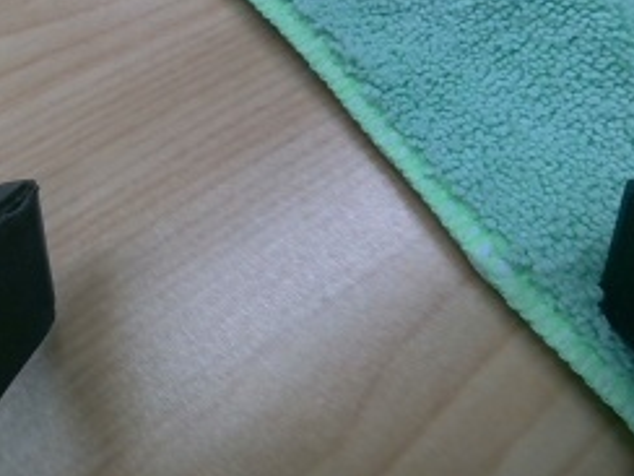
Estimate depth: the spot at pixel (437, 396). [cm] Round it. Return JSON.
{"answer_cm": 10}
How far is the spot at pixel (79, 448) from me, looking through this camera, in cm? Round it. Return JSON.
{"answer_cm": 9}
How far into the scene is the spot at pixel (53, 344), counting from the camera, in cm? Round it. Return JSON.
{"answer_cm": 10}
For the log: distance between the spot at pixel (37, 336) and the spot at pixel (456, 191), in cm? Round it. Return JSON.
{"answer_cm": 8}
Is the spot at pixel (37, 336) more in the foreground than the spot at pixel (456, 191)? Return JSON.
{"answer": true}
How far is the spot at pixel (53, 344) from the spot at pixel (437, 396), in cm? Round it. Return JSON.
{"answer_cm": 7}
